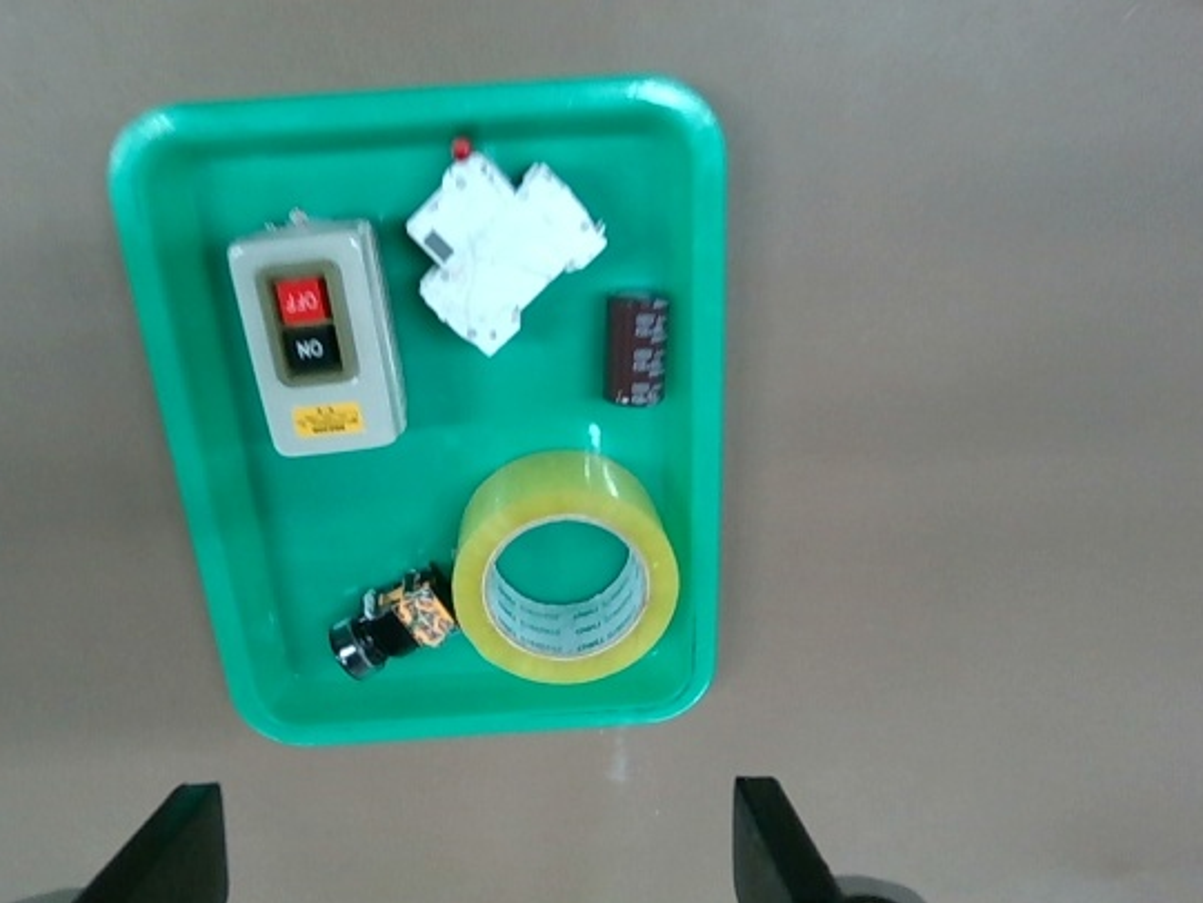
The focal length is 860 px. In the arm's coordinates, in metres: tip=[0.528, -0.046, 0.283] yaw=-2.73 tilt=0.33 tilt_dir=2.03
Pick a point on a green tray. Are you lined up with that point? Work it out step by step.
Green tray: pixel (296, 537)
Spot straight below the gripper: (506, 363)
Gap right in the picture ≈ -0.115 m
Gap up in the picture ≈ -0.094 m
Picture right, in the arm's axes = (cos(yaw), sin(yaw)) = (cos(-2.73), sin(-2.73)) = (-0.916, -0.400)
Picture up, in the arm's axes = (-sin(yaw), cos(yaw)) = (0.400, -0.916)
Move = gap right · picture right + gap up · picture up = -0.115 · (-0.916, -0.400) + (-0.094) · (0.400, -0.916) = (0.068, 0.132) m
New position = tip + move = (0.528, -0.046) + (0.068, 0.132) = (0.596, 0.086) m
Distance to move = √(0.068² + 0.132²) = 0.148 m
Lined up (within 0.02 m)? 0.148 ≥ 0.02, so no
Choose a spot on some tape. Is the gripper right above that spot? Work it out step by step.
Tape: pixel (599, 637)
Spot straight below the gripper: (506, 363)
Gap right in the picture ≈ 0.044 m
Gap up in the picture ≈ -0.136 m
Picture right, in the arm's axes = (cos(yaw), sin(yaw)) = (cos(-2.73), sin(-2.73)) = (-0.916, -0.400)
Picture up, in the arm's axes = (-sin(yaw), cos(yaw)) = (0.400, -0.916)
Move = gap right · picture right + gap up · picture up = 0.044 · (-0.916, -0.400) + (-0.136) · (0.400, -0.916) = (-0.095, 0.107) m
New position = tip + move = (0.528, -0.046) + (-0.095, 0.107) = (0.433, 0.061) m
Distance to move = √((-0.095)² + 0.107²) = 0.143 m
Lined up (within 0.02 m)? 0.143 ≥ 0.02, so no
